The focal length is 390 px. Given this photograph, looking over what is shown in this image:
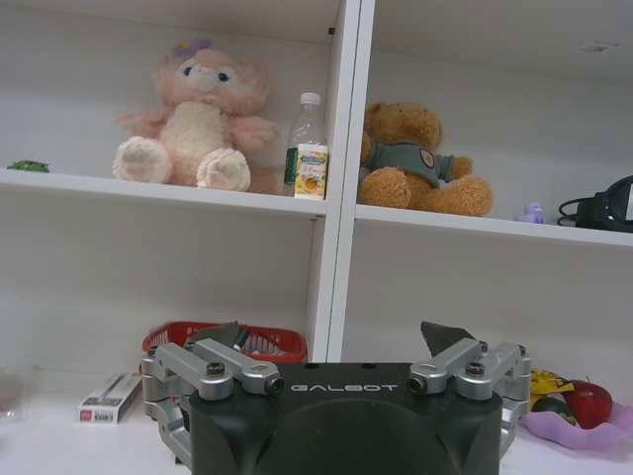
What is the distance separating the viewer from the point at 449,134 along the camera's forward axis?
76.8 cm

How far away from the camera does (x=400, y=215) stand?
52.2 cm

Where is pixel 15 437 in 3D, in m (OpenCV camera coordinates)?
(-0.388, 0.258, 0.505)

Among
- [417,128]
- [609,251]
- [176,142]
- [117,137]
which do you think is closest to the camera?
[176,142]

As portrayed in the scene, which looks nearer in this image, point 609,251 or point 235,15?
point 235,15

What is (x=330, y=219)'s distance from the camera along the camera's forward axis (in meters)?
0.52

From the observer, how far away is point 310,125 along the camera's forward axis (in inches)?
24.29

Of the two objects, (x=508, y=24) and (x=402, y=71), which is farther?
(x=402, y=71)

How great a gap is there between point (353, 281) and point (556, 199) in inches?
17.65

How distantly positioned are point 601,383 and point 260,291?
2.395 ft

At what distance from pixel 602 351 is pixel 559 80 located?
56.5 cm

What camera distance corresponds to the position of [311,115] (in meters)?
0.62

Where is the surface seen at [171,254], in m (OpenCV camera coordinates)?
(-0.268, 0.027, 0.739)

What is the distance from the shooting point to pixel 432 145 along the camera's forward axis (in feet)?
2.27

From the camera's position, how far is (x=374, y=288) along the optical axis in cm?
76.7

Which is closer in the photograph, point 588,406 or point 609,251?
point 588,406

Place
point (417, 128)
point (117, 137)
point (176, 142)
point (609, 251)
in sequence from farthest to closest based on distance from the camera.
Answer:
1. point (609, 251)
2. point (117, 137)
3. point (417, 128)
4. point (176, 142)

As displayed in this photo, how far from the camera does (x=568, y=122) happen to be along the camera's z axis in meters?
0.78

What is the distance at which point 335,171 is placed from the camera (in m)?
0.52

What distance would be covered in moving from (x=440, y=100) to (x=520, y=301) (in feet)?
1.43

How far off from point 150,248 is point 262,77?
0.38 meters

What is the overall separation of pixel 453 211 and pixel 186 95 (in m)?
0.46

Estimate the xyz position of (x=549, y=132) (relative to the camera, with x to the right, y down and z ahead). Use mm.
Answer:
(482, -220, 781)
